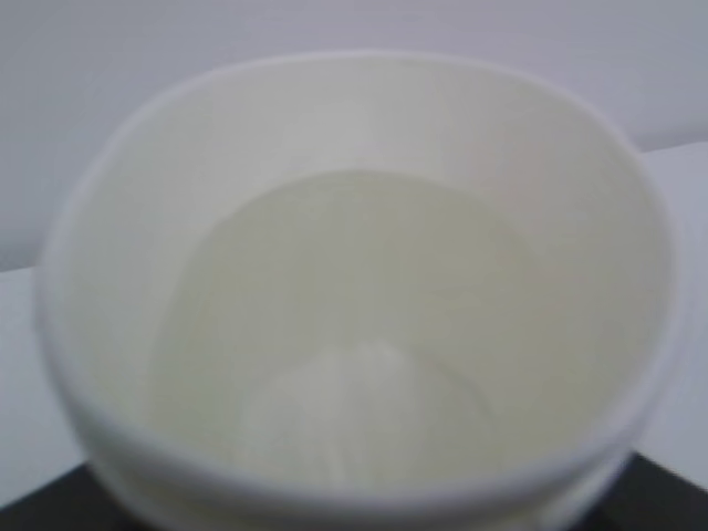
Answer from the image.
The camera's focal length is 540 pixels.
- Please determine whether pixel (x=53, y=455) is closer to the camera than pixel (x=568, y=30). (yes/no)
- yes
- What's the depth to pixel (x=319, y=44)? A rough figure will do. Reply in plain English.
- Estimated at 0.30 metres.
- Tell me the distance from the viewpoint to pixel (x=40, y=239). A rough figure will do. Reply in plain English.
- 0.31 metres.
